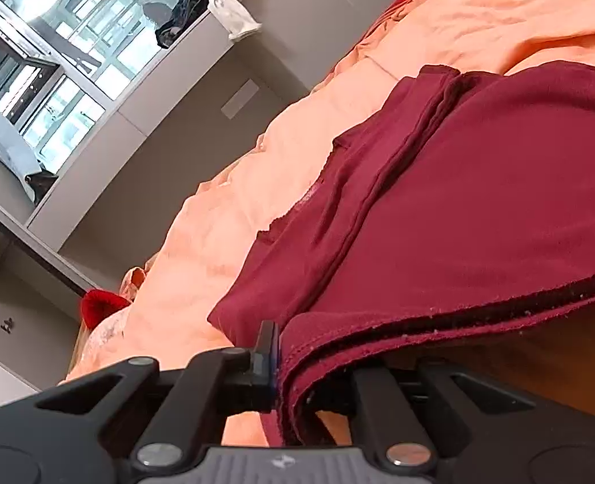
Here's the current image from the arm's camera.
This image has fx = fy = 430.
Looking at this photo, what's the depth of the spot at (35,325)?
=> Around 2.000 m.
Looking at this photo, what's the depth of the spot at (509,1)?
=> Around 0.465 m.
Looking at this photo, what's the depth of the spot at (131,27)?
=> Around 2.327 m.
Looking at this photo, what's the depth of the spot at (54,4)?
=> Around 2.083 m.
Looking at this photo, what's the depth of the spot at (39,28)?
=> Around 2.083 m.
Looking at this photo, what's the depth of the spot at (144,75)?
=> Around 1.669 m.
